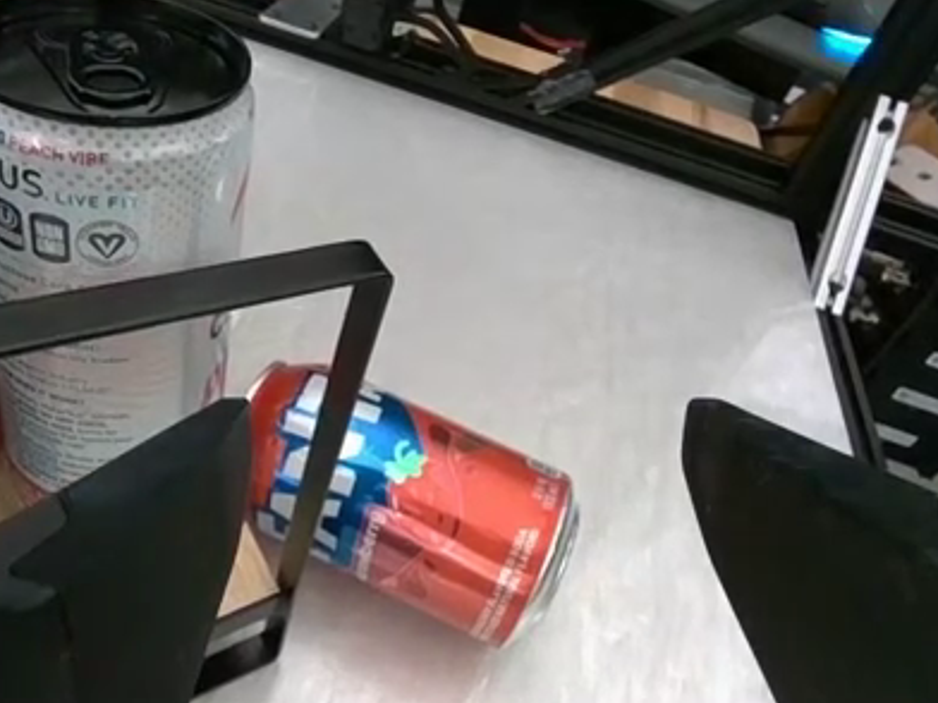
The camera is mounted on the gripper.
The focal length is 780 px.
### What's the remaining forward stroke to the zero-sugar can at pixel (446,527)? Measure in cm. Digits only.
11.3

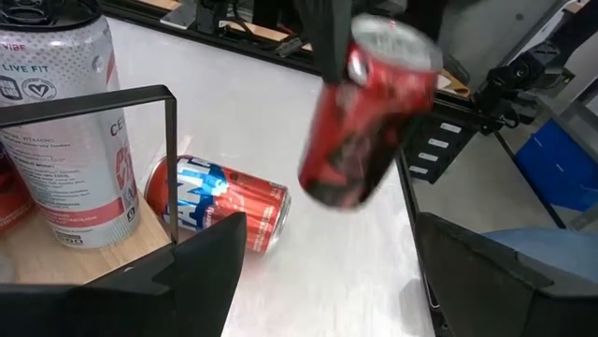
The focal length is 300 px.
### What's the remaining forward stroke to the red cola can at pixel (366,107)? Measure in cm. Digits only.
6.4

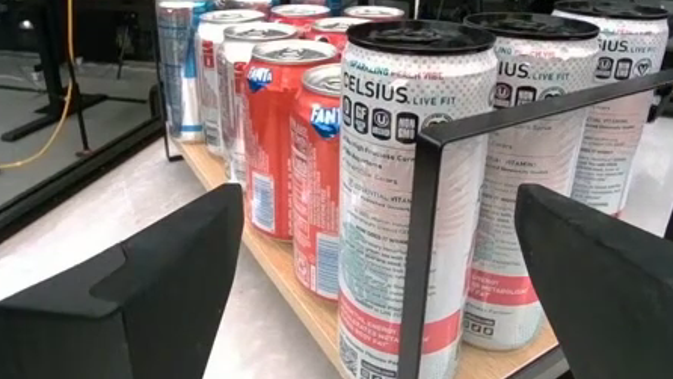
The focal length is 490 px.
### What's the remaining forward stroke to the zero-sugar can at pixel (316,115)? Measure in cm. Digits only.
11.9

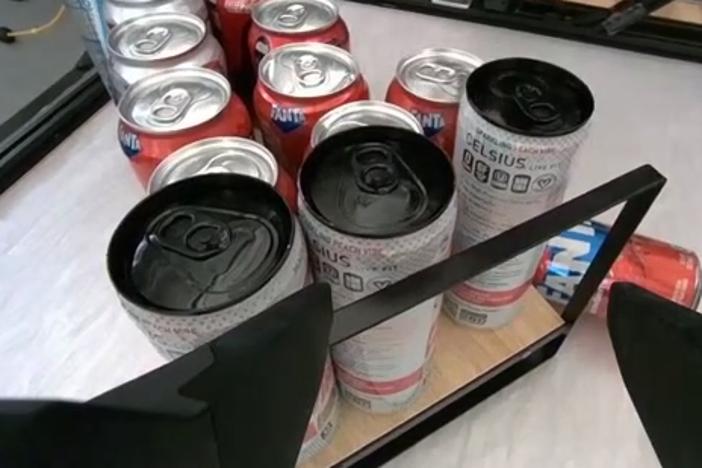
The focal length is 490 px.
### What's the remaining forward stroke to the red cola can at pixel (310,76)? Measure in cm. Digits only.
17.3

